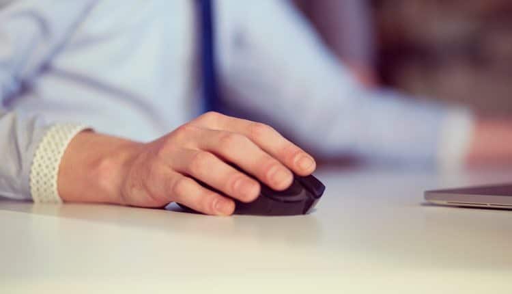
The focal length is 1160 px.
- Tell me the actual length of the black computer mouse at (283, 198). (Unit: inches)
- At full length, the black computer mouse at (283, 198) measures close to 3.8 in.
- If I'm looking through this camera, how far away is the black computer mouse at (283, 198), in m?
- In camera coordinates, the black computer mouse at (283, 198) has a depth of 0.784 m.
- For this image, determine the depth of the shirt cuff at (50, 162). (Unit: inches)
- From the viewpoint of this photo, the shirt cuff at (50, 162) is 35.0 in away.
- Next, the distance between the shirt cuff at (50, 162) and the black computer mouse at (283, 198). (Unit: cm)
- The 3D distance between the shirt cuff at (50, 162) and the black computer mouse at (283, 198) comes to 20.5 cm.
